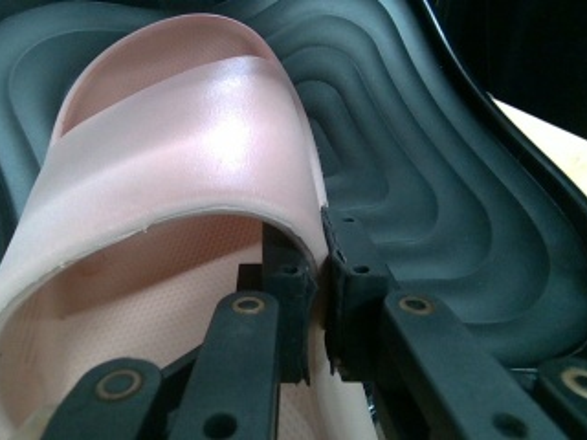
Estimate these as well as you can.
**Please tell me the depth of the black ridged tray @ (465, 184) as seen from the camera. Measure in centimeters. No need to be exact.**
22

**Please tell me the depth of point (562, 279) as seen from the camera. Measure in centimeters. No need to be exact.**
20

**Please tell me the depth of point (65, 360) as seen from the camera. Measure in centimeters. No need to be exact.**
11

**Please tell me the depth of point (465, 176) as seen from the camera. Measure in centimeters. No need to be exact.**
23

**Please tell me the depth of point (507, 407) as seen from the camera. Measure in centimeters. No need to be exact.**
5

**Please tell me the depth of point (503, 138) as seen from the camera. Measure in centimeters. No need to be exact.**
23

